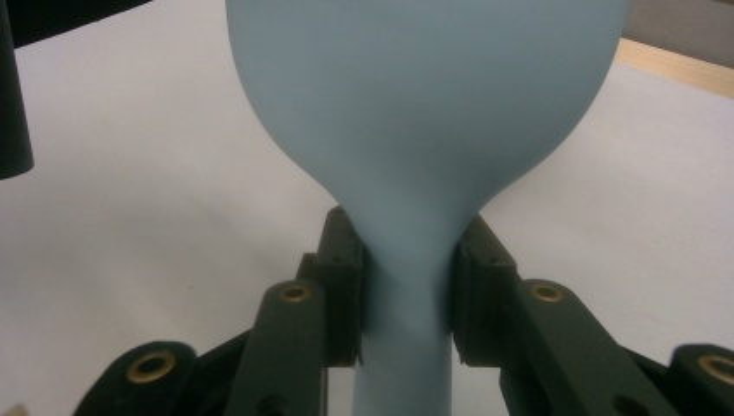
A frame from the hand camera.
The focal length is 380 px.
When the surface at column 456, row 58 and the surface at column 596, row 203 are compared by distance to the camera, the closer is the surface at column 456, row 58.
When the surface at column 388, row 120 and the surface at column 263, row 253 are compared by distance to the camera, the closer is the surface at column 388, row 120.
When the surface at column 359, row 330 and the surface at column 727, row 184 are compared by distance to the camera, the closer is the surface at column 359, row 330.
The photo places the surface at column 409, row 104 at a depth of three inches.
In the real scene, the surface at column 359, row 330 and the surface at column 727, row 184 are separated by eleven inches, point to point.
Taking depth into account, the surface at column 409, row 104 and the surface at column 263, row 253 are six inches apart.
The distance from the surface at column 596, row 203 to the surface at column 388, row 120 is eight inches.
